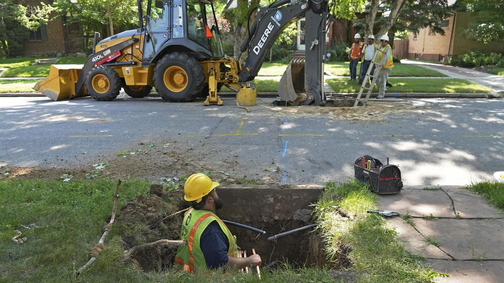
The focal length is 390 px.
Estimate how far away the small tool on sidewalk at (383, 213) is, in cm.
415.2
